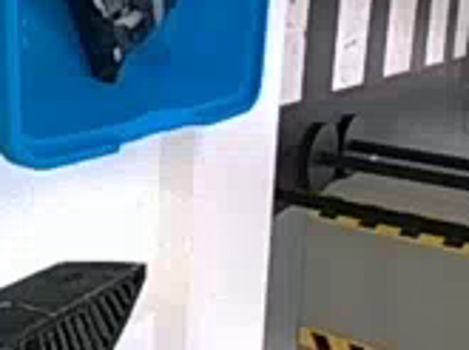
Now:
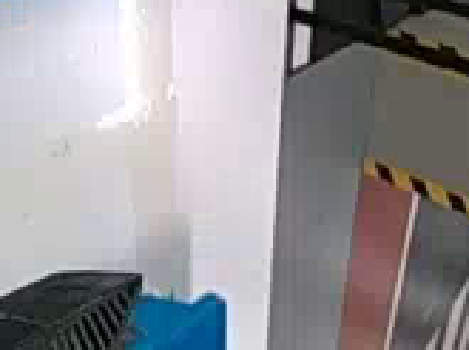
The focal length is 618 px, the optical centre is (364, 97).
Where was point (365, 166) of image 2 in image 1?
[301, 338]
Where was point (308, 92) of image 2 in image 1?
hidden
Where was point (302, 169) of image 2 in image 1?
hidden
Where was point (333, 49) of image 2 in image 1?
hidden
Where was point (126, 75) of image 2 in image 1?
[157, 228]
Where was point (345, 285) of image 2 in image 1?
out of view
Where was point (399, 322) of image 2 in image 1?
out of view
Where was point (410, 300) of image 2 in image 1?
out of view
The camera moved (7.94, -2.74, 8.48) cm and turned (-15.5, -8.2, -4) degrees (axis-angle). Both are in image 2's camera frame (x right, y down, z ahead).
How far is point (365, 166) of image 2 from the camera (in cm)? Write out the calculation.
In image 1: (301, 338)
Lens distortion: small
With the camera's turn undone = (301, 338) rotated by (15.5, 8.2, 4) degrees = (381, 157)
Shift in x = 381 - 365 = 16 px
Pixels from centre = 381 - 364 = 17 px
Depth = (focal length · move right - pixels from centre · move ahead) / shift = (618 · 7.94 - 17 · 8.48) / 16 = (4906.92 - 144.16) / 16 = 4762.76 / 16 = 297.7 cm
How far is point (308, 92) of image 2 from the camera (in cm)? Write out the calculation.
In image 1: hidden, so can't triangulate
Depth ≈ 231.6 cm
